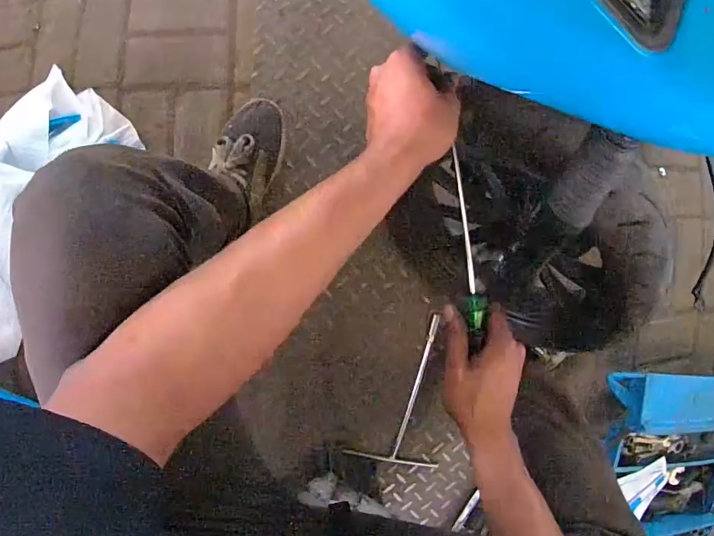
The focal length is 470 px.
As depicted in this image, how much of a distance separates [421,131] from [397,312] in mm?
495

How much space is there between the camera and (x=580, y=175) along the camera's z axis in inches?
13.44

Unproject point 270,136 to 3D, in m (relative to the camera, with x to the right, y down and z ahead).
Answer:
(-0.135, -0.209, 0.719)

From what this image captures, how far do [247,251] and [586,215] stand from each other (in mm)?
290

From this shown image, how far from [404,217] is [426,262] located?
0.277ft

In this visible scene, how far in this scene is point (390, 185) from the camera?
1.099 ft

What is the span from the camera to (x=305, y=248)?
0.282 metres

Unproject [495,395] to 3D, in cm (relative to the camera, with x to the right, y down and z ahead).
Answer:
(13.3, 12.2, 42.2)

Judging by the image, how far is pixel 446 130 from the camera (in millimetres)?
363

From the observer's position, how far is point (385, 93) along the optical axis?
1.195 feet

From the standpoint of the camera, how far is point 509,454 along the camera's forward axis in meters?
0.413

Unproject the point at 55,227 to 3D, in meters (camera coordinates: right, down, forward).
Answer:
(-0.175, -0.019, 0.234)

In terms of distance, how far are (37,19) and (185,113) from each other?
410 mm

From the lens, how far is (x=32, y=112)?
0.619 meters

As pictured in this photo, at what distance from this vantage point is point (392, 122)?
35.1 centimetres

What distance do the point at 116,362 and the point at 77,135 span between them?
66.5 centimetres

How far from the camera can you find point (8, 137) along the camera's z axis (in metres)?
0.566
